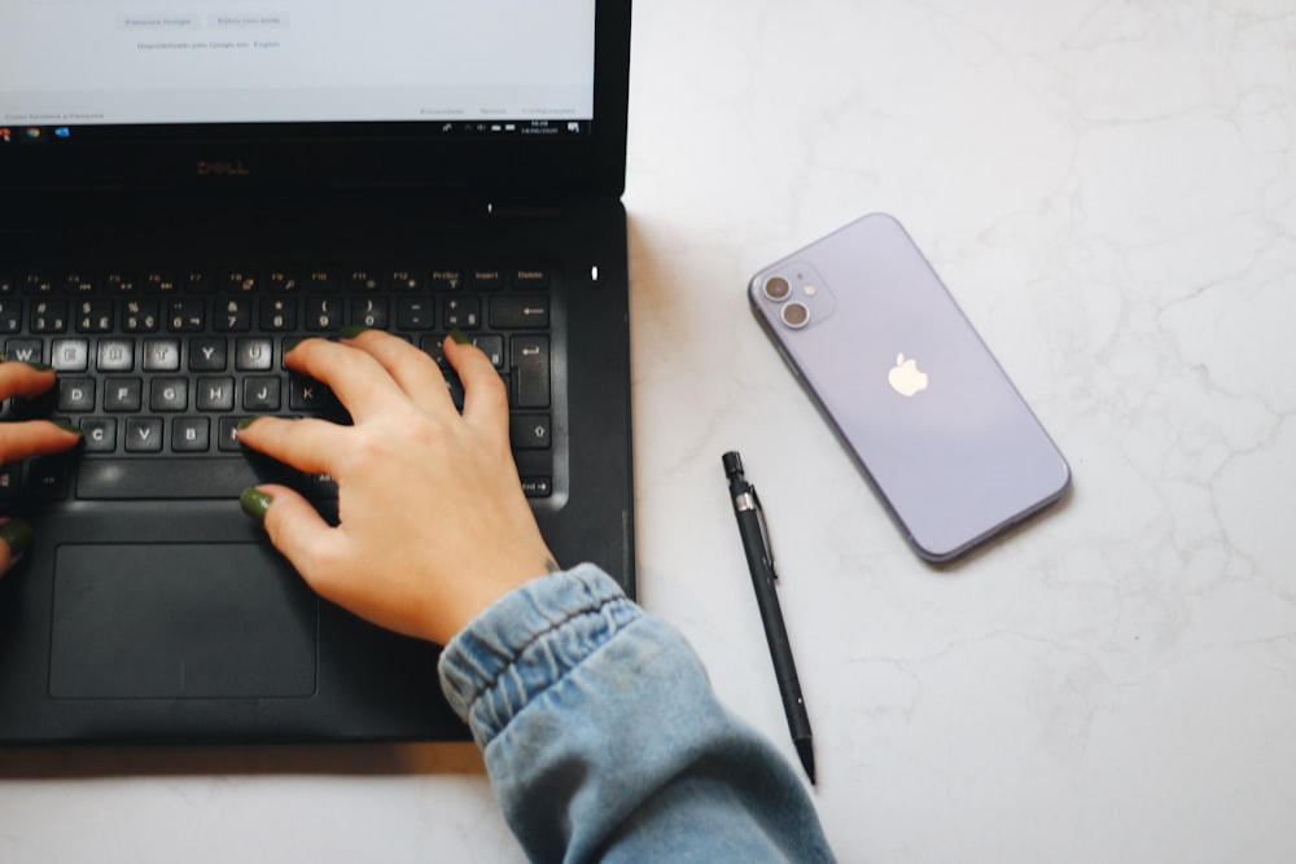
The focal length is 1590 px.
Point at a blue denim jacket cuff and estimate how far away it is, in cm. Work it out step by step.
Position in the image: (530, 644)
Edges: (450, 704), (613, 582)
Apparent size = √((613 - 450)² + (704 - 582)²) = 204 px
Real size ≈ 7.5 cm
Distance from the camera = focal length · real size / apparent size = 1590 · 7.5 / 204 = 58.5 cm
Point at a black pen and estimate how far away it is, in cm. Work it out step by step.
Position in the image: (770, 605)
Edges: (734, 452), (811, 781)
Apparent size = √((811 - 734)² + (781 - 452)²) = 338 px
Real size ≈ 14.5 cm
Distance from the camera = focal length · real size / apparent size = 1590 · 14.5 / 338 = 68.2 cm
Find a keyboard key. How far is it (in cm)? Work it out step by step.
Position in the image: (173, 478)
Edges: (77, 481), (292, 473)
Apparent size = √((292 - 77)² + (481 - 473)²) = 215 px
Real size ≈ 9.1 cm
Distance from the camera = focal length · real size / apparent size = 1590 · 9.1 / 215 = 67.3 cm
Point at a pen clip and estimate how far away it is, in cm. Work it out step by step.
Position in the image: (765, 534)
Edges: (753, 486), (775, 579)
Apparent size = √((775 - 753)² + (579 - 486)²) = 96 px
Real size ≈ 4.2 cm
Distance from the camera = focal length · real size / apparent size = 1590 · 4.2 / 96 = 69.6 cm
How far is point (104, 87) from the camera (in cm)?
66.5
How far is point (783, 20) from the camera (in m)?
0.78
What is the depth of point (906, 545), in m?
0.70
